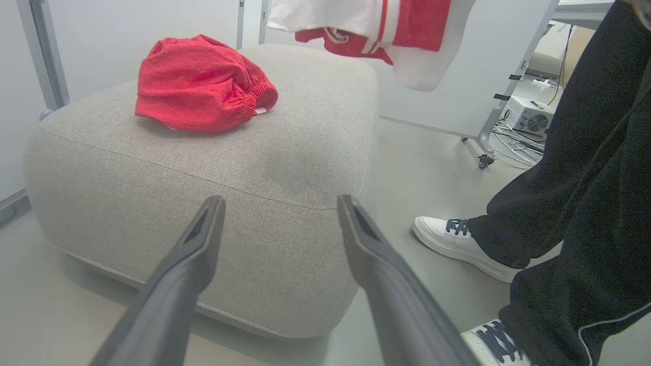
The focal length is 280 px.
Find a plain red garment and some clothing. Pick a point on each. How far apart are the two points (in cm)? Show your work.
Plain red garment: pixel (204, 87), depth ≈ 35.8 cm
Clothing: pixel (553, 329), depth ≈ 41.3 cm
Gap in the image plane ≈ 63.4 cm
Depth gap = 41.3 - 35.8 = 5.5 cm
Straight-line distance = √(gap in the image plane² + depth gap²) = √(63.4² + 5.5²) = 63.6 cm
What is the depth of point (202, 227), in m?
0.086
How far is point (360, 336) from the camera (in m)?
0.516
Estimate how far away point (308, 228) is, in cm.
32.0
